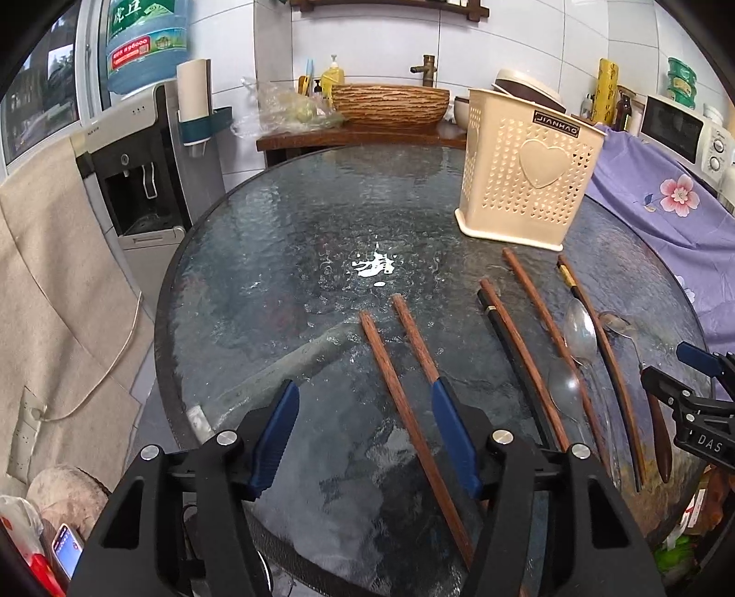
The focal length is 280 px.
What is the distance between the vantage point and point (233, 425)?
14.2cm

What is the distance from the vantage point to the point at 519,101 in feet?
0.550

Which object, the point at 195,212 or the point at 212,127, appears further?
the point at 195,212

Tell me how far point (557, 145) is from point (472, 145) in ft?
0.291

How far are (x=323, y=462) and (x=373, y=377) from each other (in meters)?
0.060

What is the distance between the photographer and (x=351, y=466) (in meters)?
0.130

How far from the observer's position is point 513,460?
0.201 feet

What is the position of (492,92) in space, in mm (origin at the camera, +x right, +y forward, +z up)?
(106, 167, 183)

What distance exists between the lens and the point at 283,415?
3.71 inches

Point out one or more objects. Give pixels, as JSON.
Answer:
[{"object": "glass table", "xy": [276, 221]}]

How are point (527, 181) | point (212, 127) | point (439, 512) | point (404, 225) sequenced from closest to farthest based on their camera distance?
point (439, 512), point (527, 181), point (404, 225), point (212, 127)

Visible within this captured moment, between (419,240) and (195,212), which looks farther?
(195,212)

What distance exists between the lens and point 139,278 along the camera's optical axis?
75.2 centimetres

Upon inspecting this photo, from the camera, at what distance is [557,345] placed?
0.179m

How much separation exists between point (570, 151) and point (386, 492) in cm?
31.6

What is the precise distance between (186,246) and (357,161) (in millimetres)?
337

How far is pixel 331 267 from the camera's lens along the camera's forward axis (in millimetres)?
243

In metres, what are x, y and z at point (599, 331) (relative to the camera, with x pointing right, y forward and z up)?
(0.204, 0.185, -0.020)
